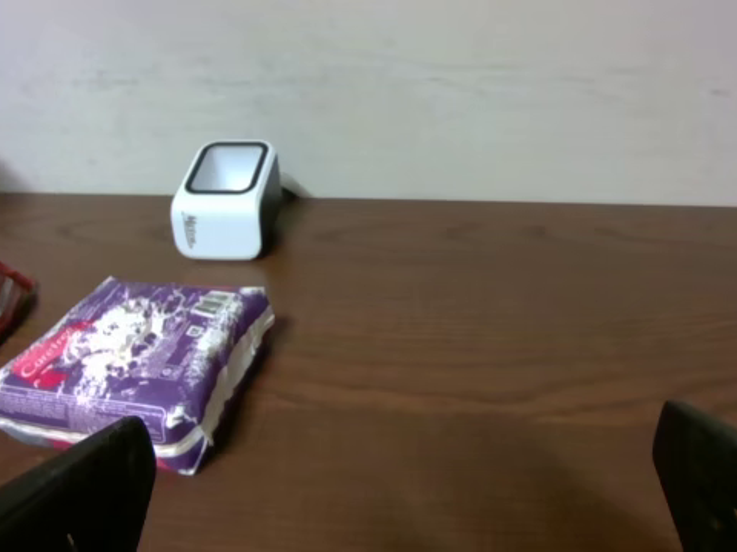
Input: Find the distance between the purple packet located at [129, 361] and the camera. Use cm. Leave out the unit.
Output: 28.4
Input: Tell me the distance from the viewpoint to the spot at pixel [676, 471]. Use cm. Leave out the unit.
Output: 8.6
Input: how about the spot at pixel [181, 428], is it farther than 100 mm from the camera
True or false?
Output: true
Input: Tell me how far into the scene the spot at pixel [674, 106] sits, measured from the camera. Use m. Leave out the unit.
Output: 0.505
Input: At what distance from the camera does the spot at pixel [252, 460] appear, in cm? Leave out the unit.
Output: 29.3
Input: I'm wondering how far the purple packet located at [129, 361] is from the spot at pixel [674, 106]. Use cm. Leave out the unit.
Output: 55.5
